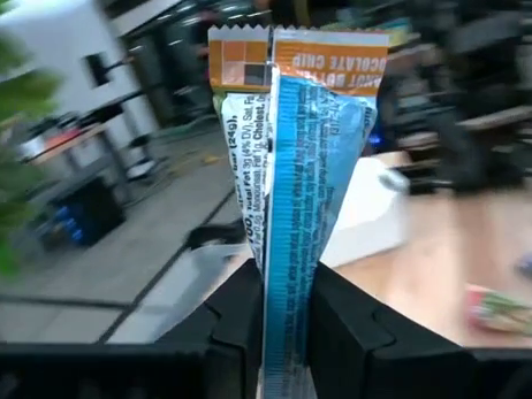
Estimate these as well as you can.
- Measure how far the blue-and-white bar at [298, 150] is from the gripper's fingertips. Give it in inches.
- around 1.7 inches
